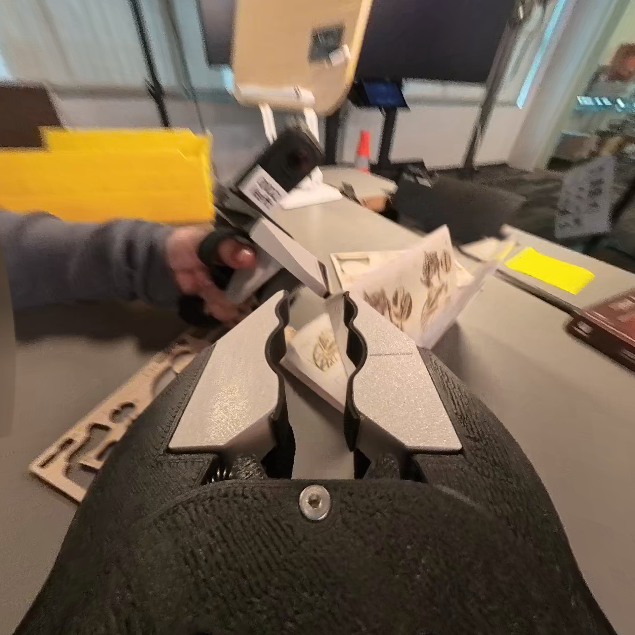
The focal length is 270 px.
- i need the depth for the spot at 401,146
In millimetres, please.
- ~3276 mm
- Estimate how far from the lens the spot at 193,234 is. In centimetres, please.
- ~20.6 cm
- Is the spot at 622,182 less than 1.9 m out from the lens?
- No
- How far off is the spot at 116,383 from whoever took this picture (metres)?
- ~0.199 m
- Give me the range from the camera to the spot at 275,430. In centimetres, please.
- ~7.3 cm
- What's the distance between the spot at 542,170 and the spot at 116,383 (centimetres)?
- ~572.7 cm
